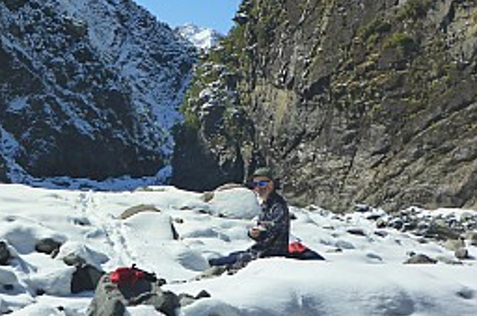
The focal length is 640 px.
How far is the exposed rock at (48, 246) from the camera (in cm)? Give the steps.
Endpoints: (35, 243), (59, 250)
Physical size ≈ 30.7 cm
Size in the image = √((59 - 35)² + (250 - 243)²) = 25 px
Depth = focal length · physical size / size in the image = 640 · 30.7 / 25 = 785.9 cm
